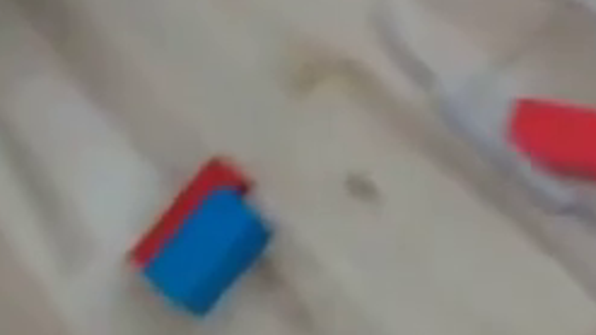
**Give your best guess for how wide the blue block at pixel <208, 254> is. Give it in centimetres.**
4 centimetres

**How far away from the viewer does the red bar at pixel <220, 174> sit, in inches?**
17 inches

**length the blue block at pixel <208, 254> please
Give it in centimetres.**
6 centimetres

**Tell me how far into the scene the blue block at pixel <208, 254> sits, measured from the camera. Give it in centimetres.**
39 centimetres

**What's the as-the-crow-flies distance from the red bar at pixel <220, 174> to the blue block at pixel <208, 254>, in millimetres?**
52 millimetres

